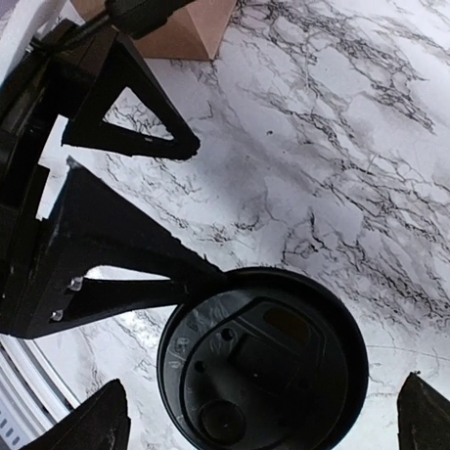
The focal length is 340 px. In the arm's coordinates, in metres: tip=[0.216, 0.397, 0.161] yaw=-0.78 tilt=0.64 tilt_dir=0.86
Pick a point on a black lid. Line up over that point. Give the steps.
Black lid: at (262, 362)
Spot straight below the gripper: (266, 385)
Offset right in the image ≈ -0.001 m
Offset up in the image ≈ 0.008 m
Image right, in the arm's axes = (cos(yaw), sin(yaw)) = (cos(-0.78), sin(-0.78)) = (0.711, -0.703)
Image up, in the arm's axes = (-sin(yaw), cos(yaw)) = (0.703, 0.711)
Move = offset right × image right + offset up × image up = -0.001 × (0.711, -0.703) + 0.008 × (0.703, 0.711) = (0.005, 0.006) m
New position = tip + move = (0.216, 0.397) + (0.005, 0.006) = (0.221, 0.403) m
Length of the move = √(0.005² + 0.006²) = 0.008 m
Already lined up (within 0.02 m)? 0.008 < 0.02, so yes
